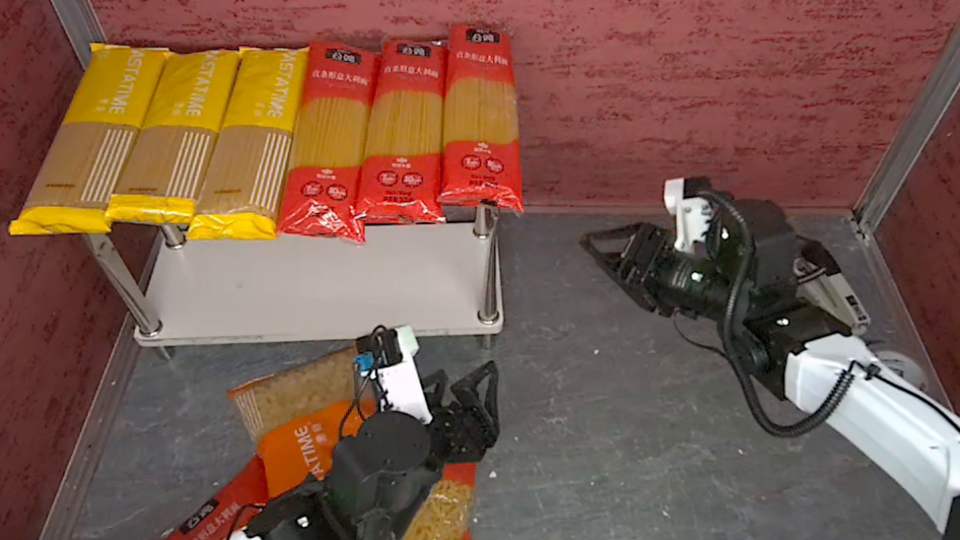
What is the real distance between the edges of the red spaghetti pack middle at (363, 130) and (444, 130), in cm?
8.7
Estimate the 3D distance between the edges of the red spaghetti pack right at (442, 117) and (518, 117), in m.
0.083
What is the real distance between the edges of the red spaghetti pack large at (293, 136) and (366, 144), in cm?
7.8
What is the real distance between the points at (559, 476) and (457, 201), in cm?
40.0
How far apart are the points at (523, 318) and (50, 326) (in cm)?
63.5
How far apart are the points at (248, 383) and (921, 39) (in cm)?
105.0
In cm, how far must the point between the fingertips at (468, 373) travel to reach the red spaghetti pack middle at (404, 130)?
26.7
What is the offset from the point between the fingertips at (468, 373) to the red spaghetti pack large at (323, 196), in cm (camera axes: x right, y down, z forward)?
-14.4, -18.0, -3.0
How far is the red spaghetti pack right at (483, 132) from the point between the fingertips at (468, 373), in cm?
25.8
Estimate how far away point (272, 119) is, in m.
0.805
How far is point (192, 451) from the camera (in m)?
0.961
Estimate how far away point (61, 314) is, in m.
0.970
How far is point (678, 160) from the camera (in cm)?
117.8
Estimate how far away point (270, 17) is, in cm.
99.1
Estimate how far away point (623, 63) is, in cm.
104.0
